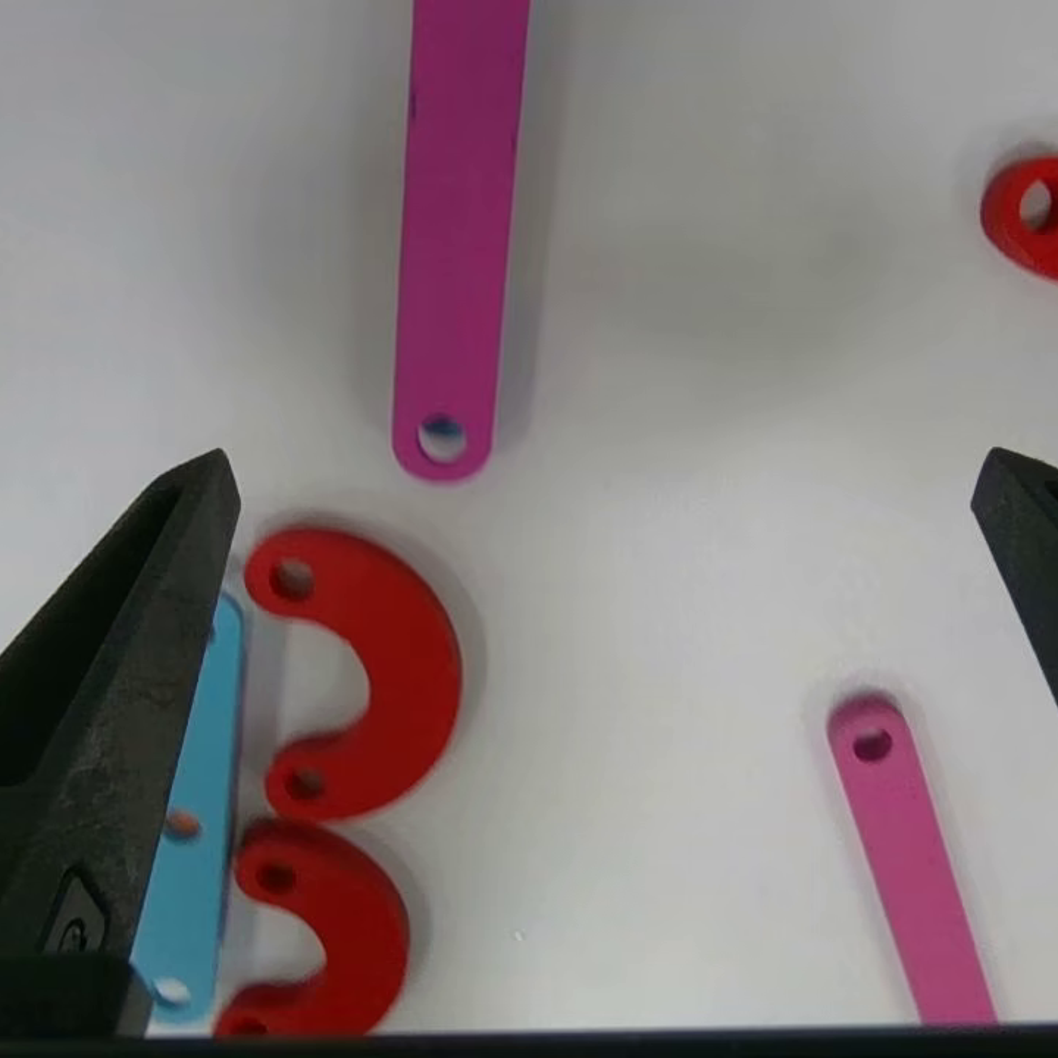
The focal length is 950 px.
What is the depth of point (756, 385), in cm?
19.4
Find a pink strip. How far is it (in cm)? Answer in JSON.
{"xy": [875, 747], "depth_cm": 21.8}
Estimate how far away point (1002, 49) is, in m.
0.174
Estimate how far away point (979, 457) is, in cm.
19.8
